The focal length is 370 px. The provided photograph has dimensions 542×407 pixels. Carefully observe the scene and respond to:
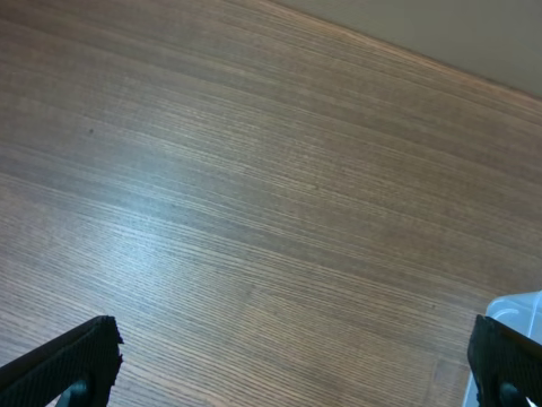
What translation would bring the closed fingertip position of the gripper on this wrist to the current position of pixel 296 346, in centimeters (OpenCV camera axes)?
(1.5, 8.2, 20.2)

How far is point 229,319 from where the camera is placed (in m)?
0.304

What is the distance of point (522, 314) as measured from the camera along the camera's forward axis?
0.301 metres

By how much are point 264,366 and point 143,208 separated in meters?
0.170

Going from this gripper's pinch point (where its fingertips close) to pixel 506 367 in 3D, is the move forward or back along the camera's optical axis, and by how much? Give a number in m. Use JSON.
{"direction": "back", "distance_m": 0.020}

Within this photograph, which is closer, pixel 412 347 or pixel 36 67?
pixel 412 347

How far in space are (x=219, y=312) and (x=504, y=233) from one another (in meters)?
0.266

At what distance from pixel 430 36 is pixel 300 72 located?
133 mm

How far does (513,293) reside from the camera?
0.308 meters

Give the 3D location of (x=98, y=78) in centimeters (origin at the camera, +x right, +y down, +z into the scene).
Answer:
(-16.8, -12.2, 37.1)

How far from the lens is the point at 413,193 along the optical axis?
1.100ft

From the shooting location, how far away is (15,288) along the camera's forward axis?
1.023 ft

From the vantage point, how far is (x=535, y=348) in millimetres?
69

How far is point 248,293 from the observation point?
1.016 ft

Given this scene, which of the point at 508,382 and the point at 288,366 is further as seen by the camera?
the point at 288,366

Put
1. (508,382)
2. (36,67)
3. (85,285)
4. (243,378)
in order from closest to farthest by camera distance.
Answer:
(508,382), (243,378), (85,285), (36,67)

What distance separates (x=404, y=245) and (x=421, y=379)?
0.361 feet

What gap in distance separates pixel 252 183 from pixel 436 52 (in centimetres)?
23.6

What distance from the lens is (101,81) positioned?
36.9cm

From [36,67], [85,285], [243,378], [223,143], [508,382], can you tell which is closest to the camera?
[508,382]

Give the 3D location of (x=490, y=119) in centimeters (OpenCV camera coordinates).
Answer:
(22.5, -8.6, 35.9)

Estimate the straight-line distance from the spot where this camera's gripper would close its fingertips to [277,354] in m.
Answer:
0.219

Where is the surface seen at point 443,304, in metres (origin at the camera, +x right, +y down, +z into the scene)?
(0.149, 0.087, 0.306)

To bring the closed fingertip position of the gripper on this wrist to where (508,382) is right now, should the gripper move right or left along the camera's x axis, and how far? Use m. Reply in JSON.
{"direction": "right", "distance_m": 0.046}

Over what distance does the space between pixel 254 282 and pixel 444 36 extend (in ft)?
0.958

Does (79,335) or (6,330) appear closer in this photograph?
(79,335)

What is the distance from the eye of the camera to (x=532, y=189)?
0.336 metres
